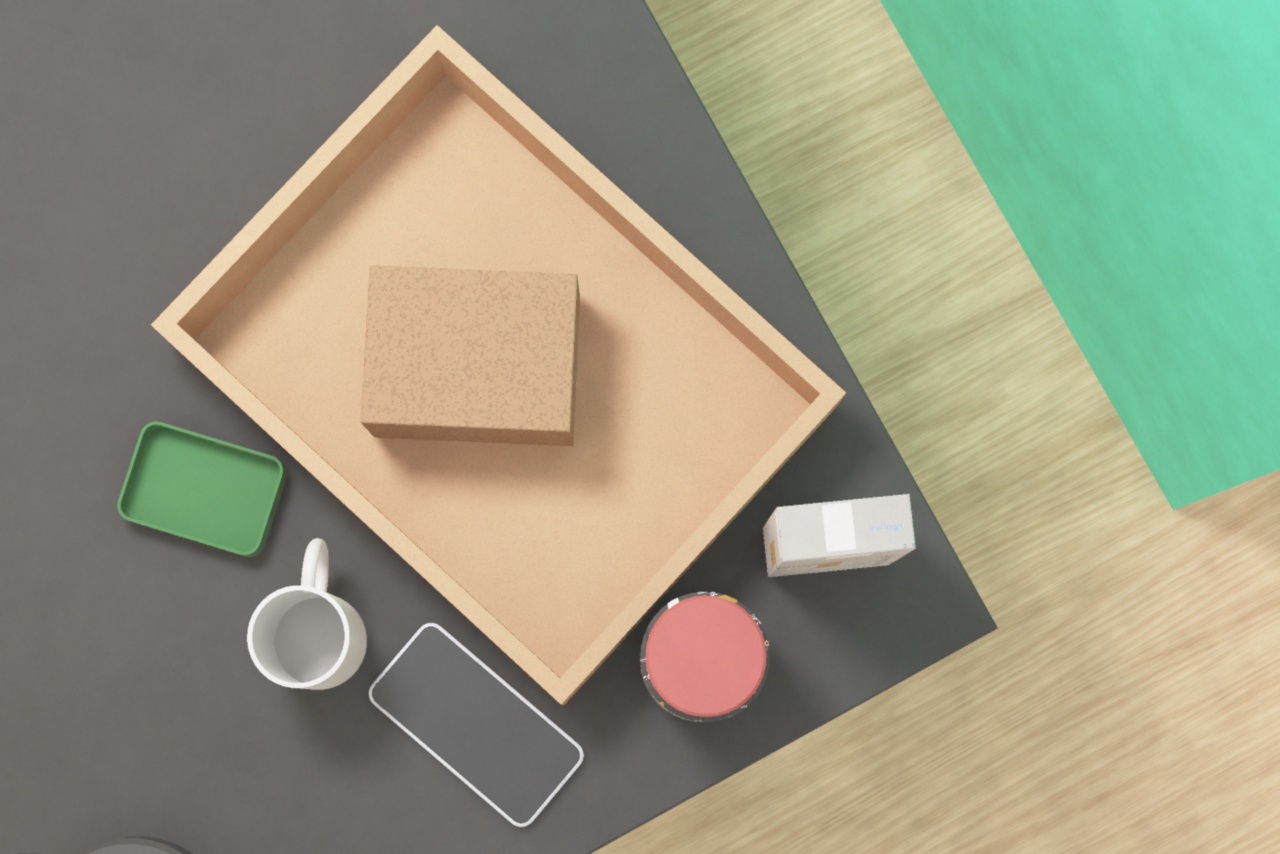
Give me the range from the camera to the box seen at <471, 355>.
A: 45 centimeters
B: 87 centimeters
C: 167 centimeters
C
Depth to the mug seen at <307, 631>, please.
A: 40 centimeters
B: 173 centimeters
C: 361 centimeters
D: 83 centimeters
B
The jar seen at <704, 657>: less than 300 centimeters from camera?
A: Yes
B: No
A
Say which is more distant from the camera: the tray seen at <202, 489> or pixel <931, 491>.
A: pixel <931, 491>
B: the tray seen at <202, 489>
A
Tell me if pixel <414, 731> is nearer to the camera than 110 centimeters.
A: Yes
B: No
B
Which one is farther, camera-wise: pixel <458, 133> or pixel <762, 70>?
A: pixel <458, 133>
B: pixel <762, 70>
B
